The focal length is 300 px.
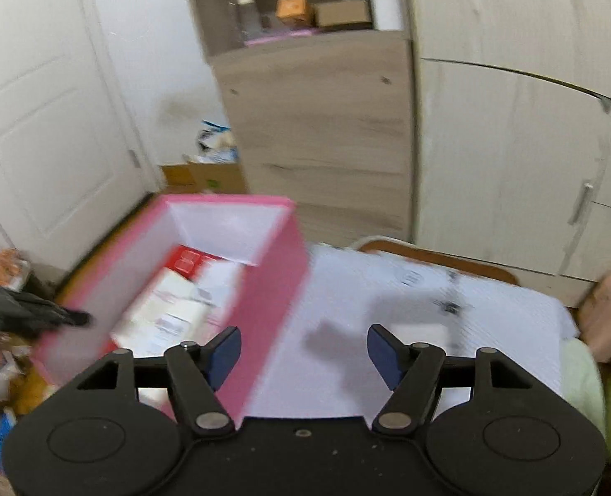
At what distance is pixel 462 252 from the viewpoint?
0.657 m

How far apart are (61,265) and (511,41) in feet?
5.476

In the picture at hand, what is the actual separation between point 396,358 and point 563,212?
2.101ft

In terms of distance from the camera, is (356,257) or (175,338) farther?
(356,257)

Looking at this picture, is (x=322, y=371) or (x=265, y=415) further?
(x=322, y=371)

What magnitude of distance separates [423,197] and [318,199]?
273 millimetres

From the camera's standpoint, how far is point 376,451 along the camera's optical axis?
0.047 metres

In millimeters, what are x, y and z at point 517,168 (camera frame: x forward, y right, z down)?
(472, 403, -157)

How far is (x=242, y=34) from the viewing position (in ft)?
2.261

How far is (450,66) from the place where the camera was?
41.6cm

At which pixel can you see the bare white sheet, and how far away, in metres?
(390, 303), 0.339 metres

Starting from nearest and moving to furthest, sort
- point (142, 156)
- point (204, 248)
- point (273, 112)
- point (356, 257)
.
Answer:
point (356, 257), point (204, 248), point (273, 112), point (142, 156)

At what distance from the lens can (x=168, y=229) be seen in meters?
0.419

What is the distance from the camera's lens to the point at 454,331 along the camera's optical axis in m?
0.292

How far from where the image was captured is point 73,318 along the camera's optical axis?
0.885ft

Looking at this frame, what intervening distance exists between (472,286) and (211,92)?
117.6cm

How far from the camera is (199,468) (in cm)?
4.1

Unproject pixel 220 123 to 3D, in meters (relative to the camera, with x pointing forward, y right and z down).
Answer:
(1.180, -0.349, -0.524)
